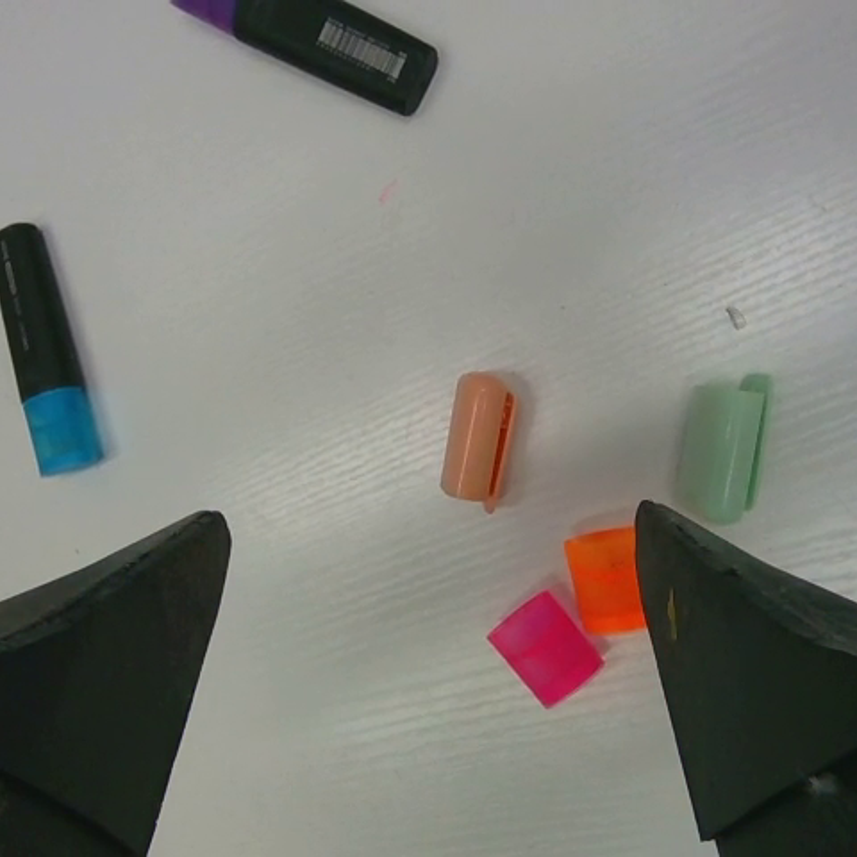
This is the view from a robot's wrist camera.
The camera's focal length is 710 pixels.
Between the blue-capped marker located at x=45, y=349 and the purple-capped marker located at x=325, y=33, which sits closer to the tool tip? the purple-capped marker
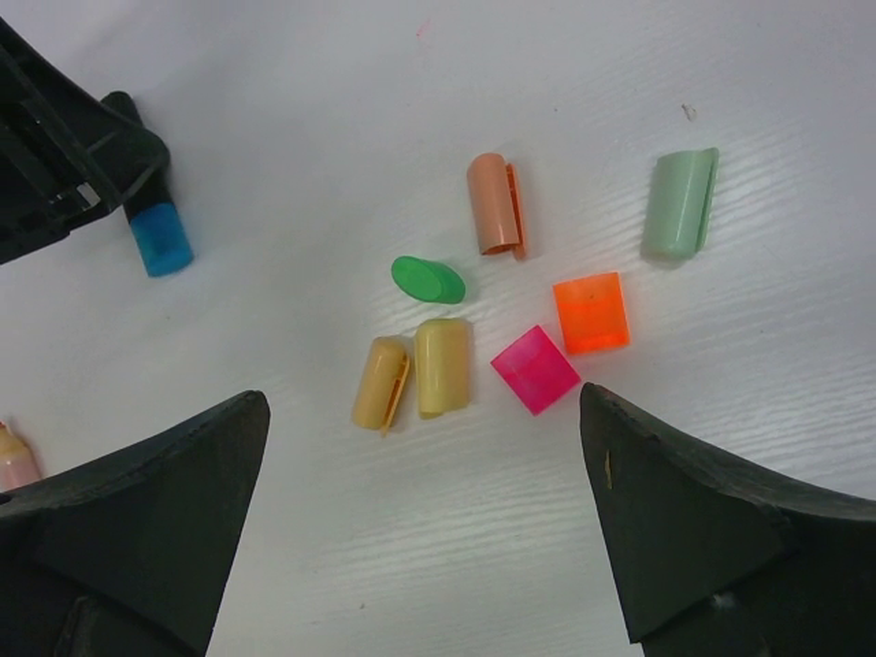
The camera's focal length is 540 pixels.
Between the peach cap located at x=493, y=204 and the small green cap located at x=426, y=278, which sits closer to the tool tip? the small green cap
